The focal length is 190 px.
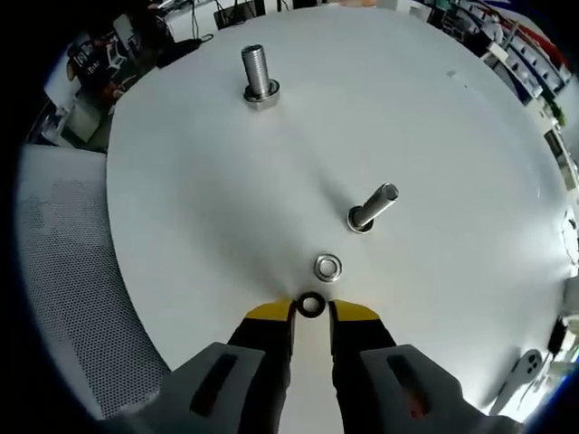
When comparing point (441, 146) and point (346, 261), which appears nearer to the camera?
point (346, 261)

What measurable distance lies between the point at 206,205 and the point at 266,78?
11.8 cm

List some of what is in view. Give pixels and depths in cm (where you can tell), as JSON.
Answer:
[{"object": "silver washer", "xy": [327, 267], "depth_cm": 12.4}, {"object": "thick threaded stud", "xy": [260, 78], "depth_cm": 12.5}, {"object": "dark washer", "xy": [309, 305], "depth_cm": 11.8}, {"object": "thinner stud", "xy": [372, 207], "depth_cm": 9.3}, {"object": "white counter", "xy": [470, 181]}]

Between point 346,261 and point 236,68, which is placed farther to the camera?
point 236,68

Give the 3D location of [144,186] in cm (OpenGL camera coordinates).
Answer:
(-16.2, 3.2, -14.1)

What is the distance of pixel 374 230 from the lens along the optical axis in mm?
130

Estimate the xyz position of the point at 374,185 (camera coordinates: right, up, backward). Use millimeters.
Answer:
(53, 25, -139)

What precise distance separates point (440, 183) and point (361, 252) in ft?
0.33

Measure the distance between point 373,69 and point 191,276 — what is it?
0.989 ft

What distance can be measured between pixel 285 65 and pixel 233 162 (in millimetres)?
152

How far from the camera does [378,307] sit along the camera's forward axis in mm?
117

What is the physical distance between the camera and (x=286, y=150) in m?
0.15

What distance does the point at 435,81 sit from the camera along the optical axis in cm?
18.5

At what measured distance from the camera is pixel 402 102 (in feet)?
0.54

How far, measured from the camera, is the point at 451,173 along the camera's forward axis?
143 mm

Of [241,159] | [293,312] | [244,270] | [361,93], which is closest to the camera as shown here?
[293,312]

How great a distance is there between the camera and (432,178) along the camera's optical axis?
0.463 ft

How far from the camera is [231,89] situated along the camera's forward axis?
171 millimetres
